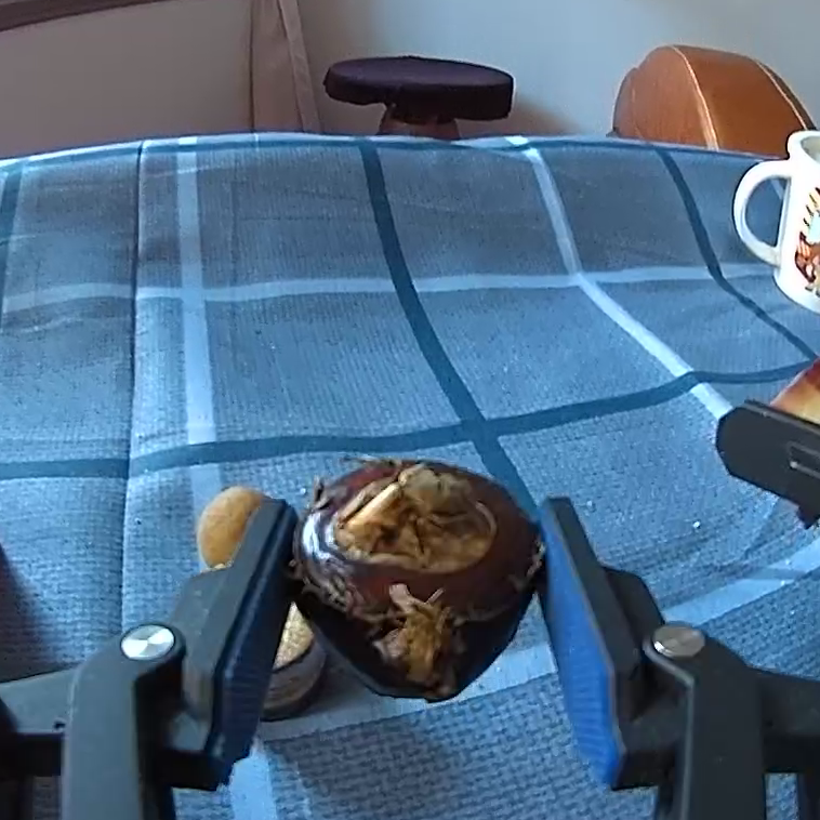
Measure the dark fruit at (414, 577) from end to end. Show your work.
True size ≈ 3.8 cm
Opposite edges: (300, 535), (521, 617)
Size in the image = √((521 − 300)² + (617 − 535)²) = 236 px
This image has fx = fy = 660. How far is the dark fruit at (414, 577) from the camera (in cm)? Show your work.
Distance = focal length × true size ÷ size in the image = 660 × 3.8 ÷ 236 = 10.6 cm
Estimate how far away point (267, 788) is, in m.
0.131
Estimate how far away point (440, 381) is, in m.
0.281
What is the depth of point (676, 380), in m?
0.282
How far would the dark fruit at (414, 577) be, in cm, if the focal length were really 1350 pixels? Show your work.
Distance = focal length × true size ÷ size in the image = 1350 × 3.8 ÷ 236 = 21.7 cm
